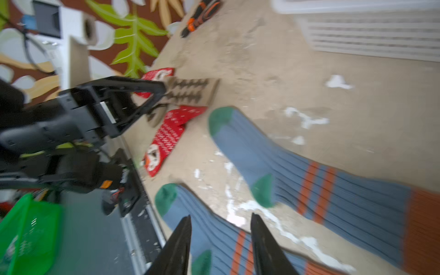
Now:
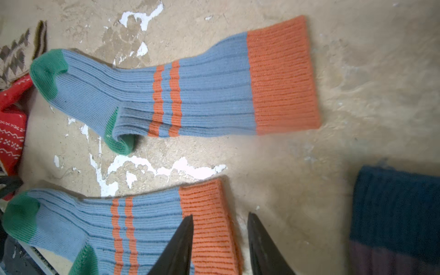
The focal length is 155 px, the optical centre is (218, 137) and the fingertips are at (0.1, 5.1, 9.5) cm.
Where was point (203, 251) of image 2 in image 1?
out of view
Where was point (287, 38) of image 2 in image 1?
out of view
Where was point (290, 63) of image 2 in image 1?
out of view
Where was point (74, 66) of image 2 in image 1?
[237, 122]
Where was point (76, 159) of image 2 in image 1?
[213, 181]
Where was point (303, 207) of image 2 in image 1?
out of view
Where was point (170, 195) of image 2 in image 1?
[296, 261]
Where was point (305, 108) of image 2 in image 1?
out of view
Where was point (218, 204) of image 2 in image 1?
out of view
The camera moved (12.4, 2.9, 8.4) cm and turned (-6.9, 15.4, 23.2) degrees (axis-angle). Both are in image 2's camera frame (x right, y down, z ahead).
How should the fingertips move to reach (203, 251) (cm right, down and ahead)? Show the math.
Same point in image 1: out of view, so can't triangulate
Estimated depth ≈ 12.3 cm
Right of the camera ≈ -1.2 cm
Down from the camera ≈ 8.5 cm
Offset = (right, down, depth) − fingertips = (-1.2, 8.5, 12.3) − (0.1, 5.1, 9.5) = (-1.3, 3.4, 2.8) cm
Is that point where the fingertips would close? no
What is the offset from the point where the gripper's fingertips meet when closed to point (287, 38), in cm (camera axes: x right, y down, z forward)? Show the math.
Same point in image 1: out of view, so can't triangulate
Estimated depth ≈ 10.7 cm
Right of the camera ≈ 4.8 cm
Down from the camera ≈ -6.4 cm
Offset = (right, down, depth) − fingertips = (4.8, -6.4, 10.7) − (0.1, 5.1, 9.5) = (4.7, -11.5, 1.2) cm
Is that point where the fingertips would close? no
